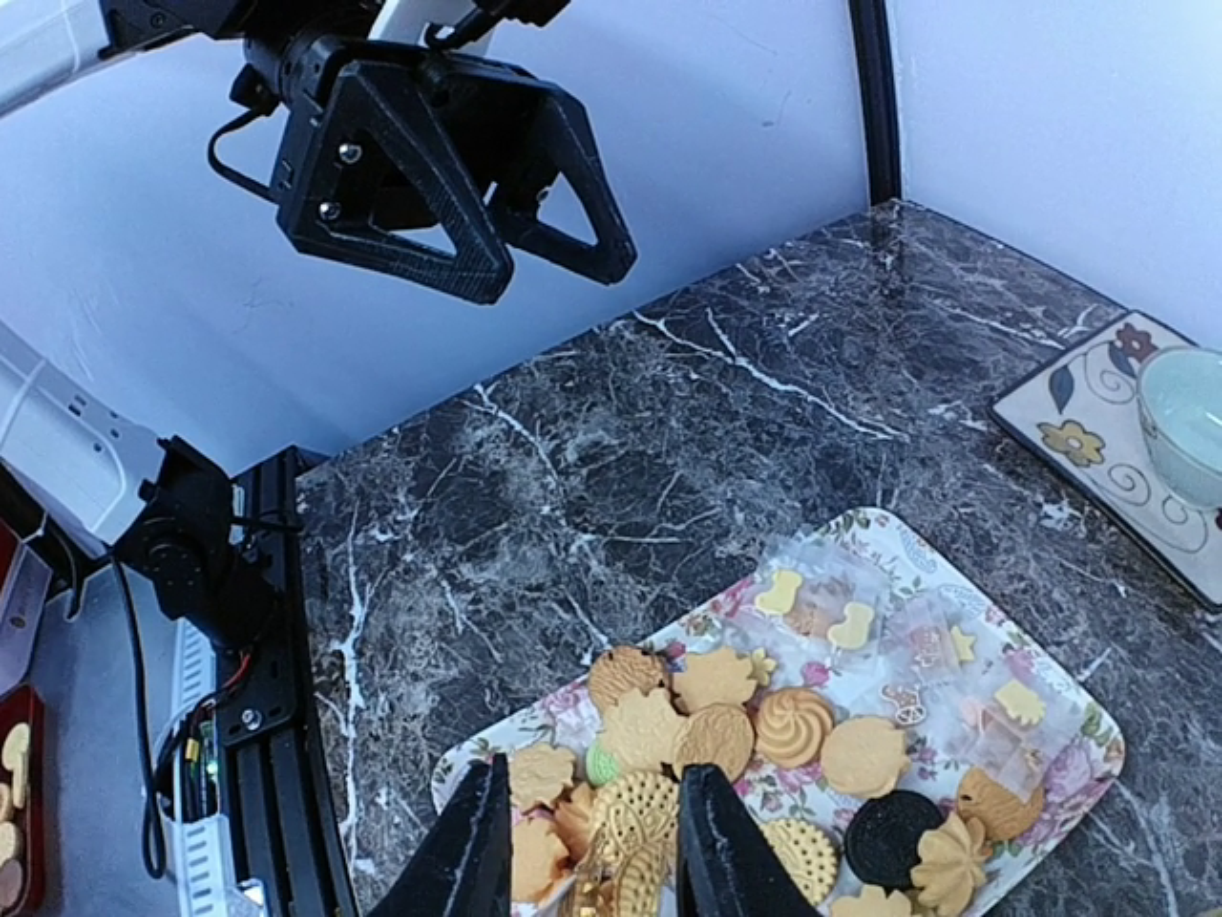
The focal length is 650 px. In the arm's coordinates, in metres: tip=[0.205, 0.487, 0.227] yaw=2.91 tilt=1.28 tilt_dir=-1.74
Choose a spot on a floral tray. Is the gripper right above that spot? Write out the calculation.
Floral tray: pixel (875, 535)
Going straight down, the gripper lands: below the image
Offset right in the image ≈ 0.118 m
Offset up in the image ≈ 0.197 m
Image right, in the arm's axes = (cos(yaw), sin(yaw)) = (cos(2.91), sin(2.91)) = (-0.973, 0.230)
Image up, in the arm's axes = (-sin(yaw), cos(yaw)) = (-0.230, -0.973)
Move = offset right * image right + offset up * image up = 0.118 * (-0.973, 0.230) + 0.197 * (-0.230, -0.973) = (-0.160, -0.165) m
New position = tip + move = (0.205, 0.487) + (-0.160, -0.165) = (0.045, 0.322) m
Length of the move = sqrt((-0.160)^2 + (-0.165)^2) = 0.230 m
Lined up (within 0.02 m)? 0.230 >= 0.02, so no
